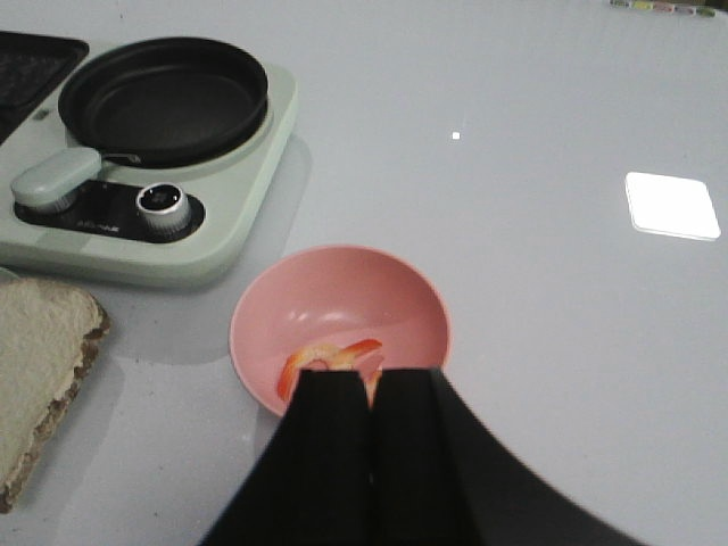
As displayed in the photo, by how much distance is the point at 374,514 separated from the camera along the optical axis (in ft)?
0.26

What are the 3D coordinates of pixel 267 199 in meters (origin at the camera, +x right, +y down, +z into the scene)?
(-0.081, -0.053, 0.492)

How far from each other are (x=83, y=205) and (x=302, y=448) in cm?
36.7

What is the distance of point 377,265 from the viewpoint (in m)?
0.38

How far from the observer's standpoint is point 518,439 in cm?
35.7

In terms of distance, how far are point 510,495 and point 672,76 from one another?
2.254ft

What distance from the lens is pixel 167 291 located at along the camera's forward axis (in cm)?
42.5

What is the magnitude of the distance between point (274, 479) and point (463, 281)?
1.208ft

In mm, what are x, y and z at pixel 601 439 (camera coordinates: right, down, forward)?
(152, 114, 358)

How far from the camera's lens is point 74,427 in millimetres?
357

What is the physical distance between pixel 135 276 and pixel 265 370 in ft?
0.37

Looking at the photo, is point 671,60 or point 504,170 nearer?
point 504,170

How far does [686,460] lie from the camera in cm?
35.1

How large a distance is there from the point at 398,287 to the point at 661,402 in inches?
7.48

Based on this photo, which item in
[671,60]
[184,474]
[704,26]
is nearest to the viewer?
[184,474]

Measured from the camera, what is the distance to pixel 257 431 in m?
0.36

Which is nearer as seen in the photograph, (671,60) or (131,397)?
(131,397)

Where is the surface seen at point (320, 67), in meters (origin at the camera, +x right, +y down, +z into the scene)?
(-0.045, -0.215, 0.629)

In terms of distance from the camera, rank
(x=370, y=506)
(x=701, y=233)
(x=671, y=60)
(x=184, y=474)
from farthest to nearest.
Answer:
1. (x=671, y=60)
2. (x=701, y=233)
3. (x=184, y=474)
4. (x=370, y=506)

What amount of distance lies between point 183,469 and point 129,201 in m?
0.19

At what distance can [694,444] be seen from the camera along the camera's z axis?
0.36 m

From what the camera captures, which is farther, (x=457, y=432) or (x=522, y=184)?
(x=522, y=184)

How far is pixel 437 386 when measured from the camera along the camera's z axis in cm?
10.5
